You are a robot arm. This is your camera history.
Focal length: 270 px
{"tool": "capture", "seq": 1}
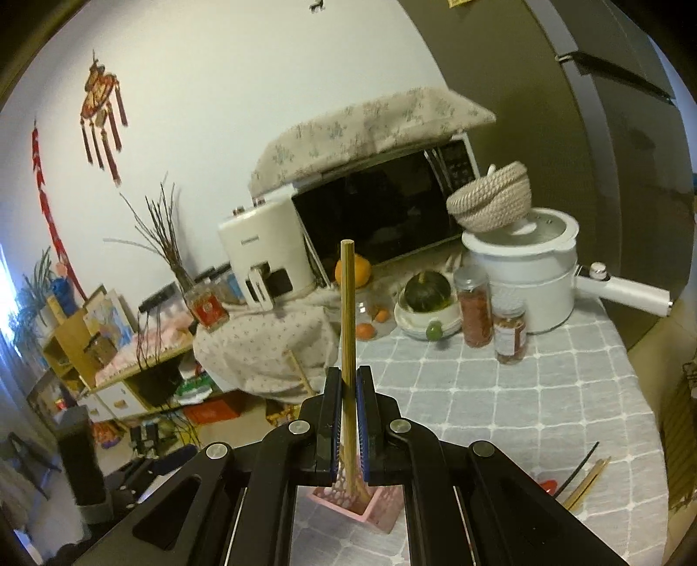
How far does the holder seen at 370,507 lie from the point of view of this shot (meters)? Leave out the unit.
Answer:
0.203
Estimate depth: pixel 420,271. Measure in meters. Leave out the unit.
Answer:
0.681
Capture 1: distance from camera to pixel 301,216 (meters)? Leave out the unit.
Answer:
0.589
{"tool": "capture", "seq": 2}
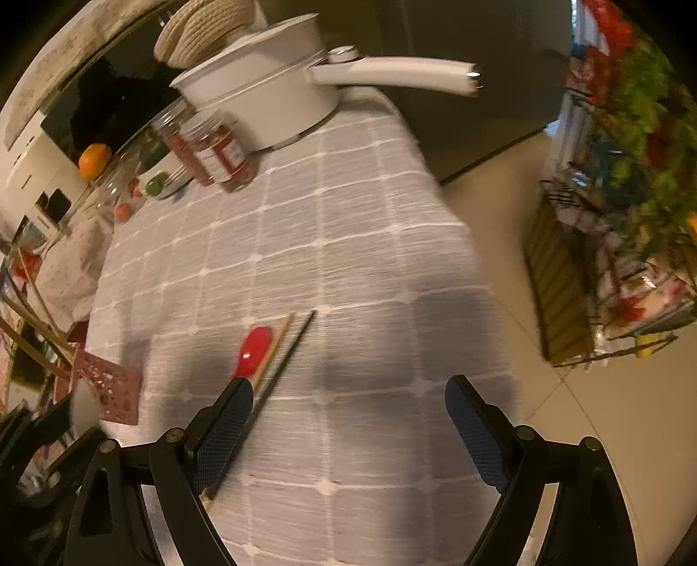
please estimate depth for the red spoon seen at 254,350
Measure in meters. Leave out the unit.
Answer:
0.209
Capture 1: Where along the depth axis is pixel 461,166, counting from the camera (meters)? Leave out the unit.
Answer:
0.544
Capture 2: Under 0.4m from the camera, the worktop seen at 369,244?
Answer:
yes
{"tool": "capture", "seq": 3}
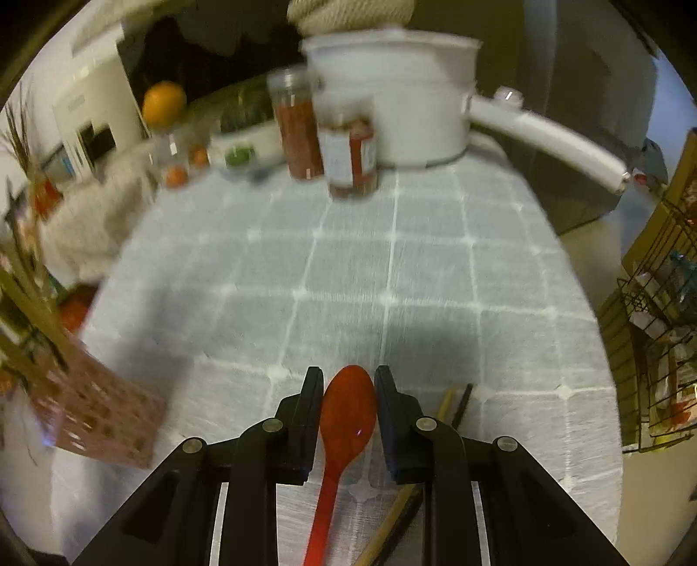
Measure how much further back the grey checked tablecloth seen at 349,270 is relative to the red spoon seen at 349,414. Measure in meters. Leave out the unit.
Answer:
0.100
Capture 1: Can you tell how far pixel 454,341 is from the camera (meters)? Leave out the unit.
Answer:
0.501
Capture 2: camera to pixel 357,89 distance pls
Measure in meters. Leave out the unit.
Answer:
0.367
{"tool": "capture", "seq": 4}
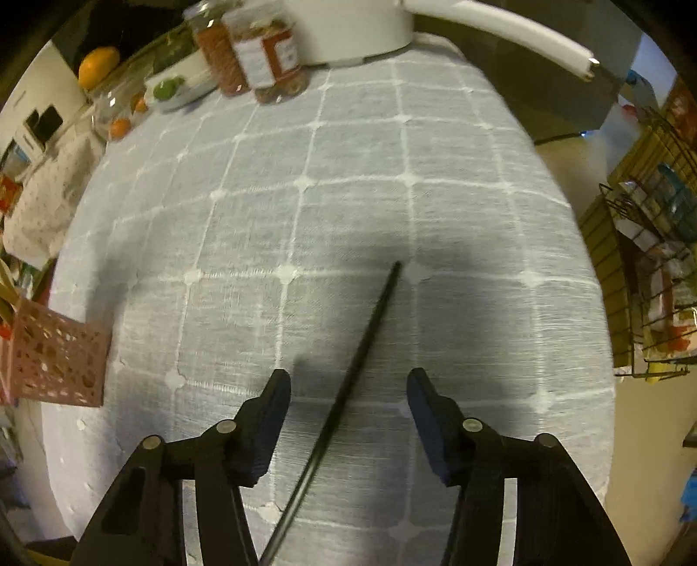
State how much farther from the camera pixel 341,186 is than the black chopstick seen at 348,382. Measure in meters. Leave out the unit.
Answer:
0.035
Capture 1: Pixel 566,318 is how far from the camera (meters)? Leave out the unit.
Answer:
0.391
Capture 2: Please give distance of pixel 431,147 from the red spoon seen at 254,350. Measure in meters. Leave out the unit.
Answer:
0.552
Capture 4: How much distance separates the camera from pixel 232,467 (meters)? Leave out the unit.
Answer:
0.062
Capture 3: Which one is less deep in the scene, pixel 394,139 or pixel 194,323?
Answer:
pixel 194,323
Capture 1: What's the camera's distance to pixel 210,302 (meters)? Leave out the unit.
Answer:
0.763
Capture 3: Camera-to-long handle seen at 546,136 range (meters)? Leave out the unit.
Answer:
0.183
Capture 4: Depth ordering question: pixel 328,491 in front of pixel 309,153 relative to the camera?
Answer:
yes
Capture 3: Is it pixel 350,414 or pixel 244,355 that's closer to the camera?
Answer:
pixel 350,414
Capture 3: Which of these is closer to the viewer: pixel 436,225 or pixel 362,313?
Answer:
pixel 362,313
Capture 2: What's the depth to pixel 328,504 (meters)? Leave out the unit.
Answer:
0.154
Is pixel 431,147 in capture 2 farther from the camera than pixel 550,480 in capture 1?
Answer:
yes
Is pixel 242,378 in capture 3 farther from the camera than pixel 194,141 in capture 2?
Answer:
no
